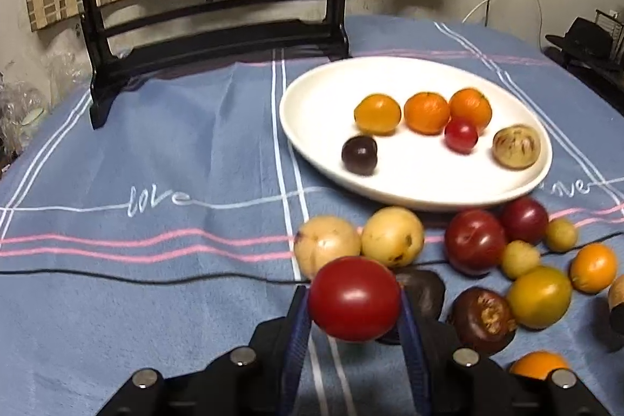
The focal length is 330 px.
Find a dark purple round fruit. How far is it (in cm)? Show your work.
Position in the image: (360, 154)
Opposite edges: (341, 155), (377, 155)
Size in pixels = 377 - 341 = 36 px
True size ≈ 2.7 cm
Distance from the camera = focal length · true size / size in pixels = 330 · 2.7 / 36 = 24.8 cm
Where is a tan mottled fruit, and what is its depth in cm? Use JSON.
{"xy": [516, 146], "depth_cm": 25.4}
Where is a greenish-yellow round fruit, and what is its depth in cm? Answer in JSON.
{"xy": [539, 297], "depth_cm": 16.3}
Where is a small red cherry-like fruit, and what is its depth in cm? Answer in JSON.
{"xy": [461, 136], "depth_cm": 27.6}
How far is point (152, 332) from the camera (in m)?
0.162
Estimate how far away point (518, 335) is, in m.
0.176
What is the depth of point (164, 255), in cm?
19.8
